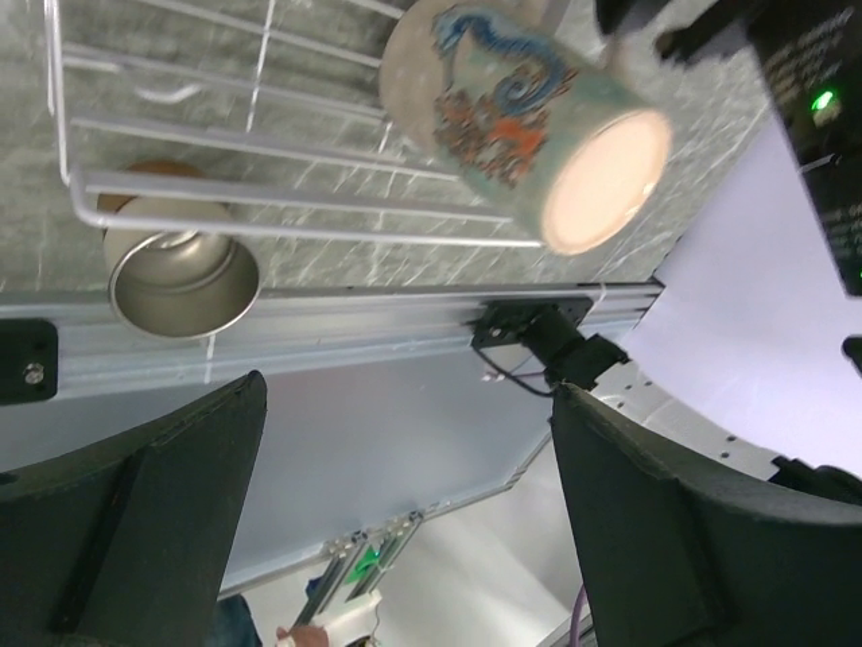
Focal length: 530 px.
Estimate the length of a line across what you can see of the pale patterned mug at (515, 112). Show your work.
Actual size ~ 15.8 cm
Endpoints: (398, 24), (640, 206)
Size in pixels = sqrt((640 - 398)**2 + (206 - 24)**2) = 303 px
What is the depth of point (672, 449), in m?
0.096
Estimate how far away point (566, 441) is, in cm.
13.8
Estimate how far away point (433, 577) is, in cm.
140.0
